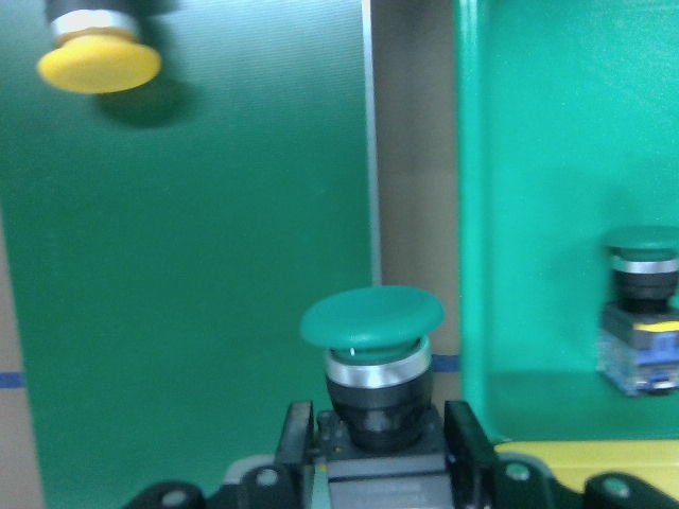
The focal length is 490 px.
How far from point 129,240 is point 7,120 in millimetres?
64

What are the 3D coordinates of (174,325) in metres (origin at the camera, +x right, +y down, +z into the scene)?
(-0.068, 0.029, 0.201)

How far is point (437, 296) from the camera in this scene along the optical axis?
0.26 metres

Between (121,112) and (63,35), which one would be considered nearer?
(63,35)

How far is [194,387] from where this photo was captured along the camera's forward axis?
20.5 centimetres

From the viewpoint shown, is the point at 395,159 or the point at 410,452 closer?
the point at 410,452

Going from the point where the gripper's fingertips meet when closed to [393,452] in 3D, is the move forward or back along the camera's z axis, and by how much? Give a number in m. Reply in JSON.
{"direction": "back", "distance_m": 0.032}

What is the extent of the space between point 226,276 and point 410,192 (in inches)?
4.23

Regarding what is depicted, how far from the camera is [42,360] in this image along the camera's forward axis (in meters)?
0.20

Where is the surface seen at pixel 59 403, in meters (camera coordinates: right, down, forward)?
(-0.119, 0.063, 0.208)

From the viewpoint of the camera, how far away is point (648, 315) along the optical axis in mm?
230

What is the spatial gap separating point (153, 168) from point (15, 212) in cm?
5.9

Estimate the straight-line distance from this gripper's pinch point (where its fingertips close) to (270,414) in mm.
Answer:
62

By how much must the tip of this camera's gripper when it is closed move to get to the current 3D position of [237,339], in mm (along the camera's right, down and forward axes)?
(-54, -23, 41)

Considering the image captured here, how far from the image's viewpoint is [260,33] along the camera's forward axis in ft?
0.60

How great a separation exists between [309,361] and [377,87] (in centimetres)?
13.9

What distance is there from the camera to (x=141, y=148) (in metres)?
0.19

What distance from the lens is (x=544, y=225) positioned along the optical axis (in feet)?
0.83

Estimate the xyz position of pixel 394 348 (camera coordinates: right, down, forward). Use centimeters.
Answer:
(1.4, 2.6, 13.5)

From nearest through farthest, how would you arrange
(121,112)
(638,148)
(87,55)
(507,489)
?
(507,489) < (87,55) < (121,112) < (638,148)

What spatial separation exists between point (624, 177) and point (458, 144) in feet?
0.30

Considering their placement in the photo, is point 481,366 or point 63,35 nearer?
point 63,35

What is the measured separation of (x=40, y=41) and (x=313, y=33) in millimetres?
103

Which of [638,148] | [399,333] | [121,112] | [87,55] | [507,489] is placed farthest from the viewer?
[638,148]

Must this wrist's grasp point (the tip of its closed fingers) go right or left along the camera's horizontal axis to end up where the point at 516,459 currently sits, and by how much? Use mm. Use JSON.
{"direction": "right", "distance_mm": 29}

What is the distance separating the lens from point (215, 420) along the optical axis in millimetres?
207

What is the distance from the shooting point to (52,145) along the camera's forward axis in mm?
191
